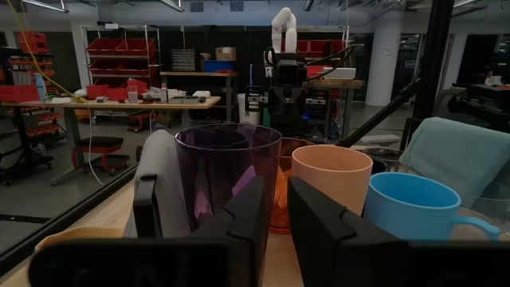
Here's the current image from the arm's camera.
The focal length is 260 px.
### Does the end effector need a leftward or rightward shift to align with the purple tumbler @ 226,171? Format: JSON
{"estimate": "left"}

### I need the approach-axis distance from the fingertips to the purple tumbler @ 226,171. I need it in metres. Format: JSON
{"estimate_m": 0.068}

